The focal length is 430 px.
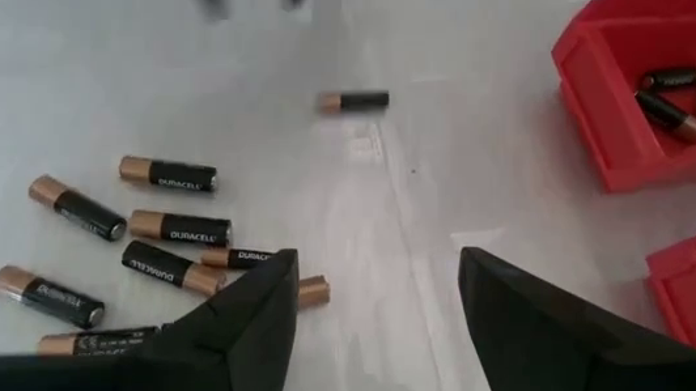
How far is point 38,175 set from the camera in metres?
0.222

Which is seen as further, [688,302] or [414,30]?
[414,30]

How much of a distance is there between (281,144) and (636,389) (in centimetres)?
21.3

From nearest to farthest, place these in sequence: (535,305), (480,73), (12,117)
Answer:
1. (535,305)
2. (12,117)
3. (480,73)

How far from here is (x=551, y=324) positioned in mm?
69

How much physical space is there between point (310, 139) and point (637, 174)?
17.2cm

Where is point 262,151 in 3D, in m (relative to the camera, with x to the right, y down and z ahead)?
(-0.049, -0.025, 0.242)

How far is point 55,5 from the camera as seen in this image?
27.0 centimetres

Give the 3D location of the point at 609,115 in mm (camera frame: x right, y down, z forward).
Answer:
(139, -43, 229)

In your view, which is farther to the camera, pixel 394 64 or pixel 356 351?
pixel 394 64

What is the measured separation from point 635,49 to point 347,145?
18.6cm

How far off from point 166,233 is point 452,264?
0.482 ft

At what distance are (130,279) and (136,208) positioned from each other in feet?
0.123

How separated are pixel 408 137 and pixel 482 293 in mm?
173

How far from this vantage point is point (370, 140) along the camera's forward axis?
0.253m

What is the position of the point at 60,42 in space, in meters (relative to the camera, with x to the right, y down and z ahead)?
(-0.178, -0.095, 0.259)

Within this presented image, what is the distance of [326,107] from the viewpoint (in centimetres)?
25.6

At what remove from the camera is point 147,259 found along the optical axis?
199 millimetres

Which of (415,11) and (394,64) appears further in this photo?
(415,11)

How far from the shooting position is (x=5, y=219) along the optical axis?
211mm

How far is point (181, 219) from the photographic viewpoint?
20.9 centimetres

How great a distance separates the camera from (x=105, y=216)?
0.205 metres

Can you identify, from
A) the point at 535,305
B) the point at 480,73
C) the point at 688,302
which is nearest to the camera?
the point at 535,305
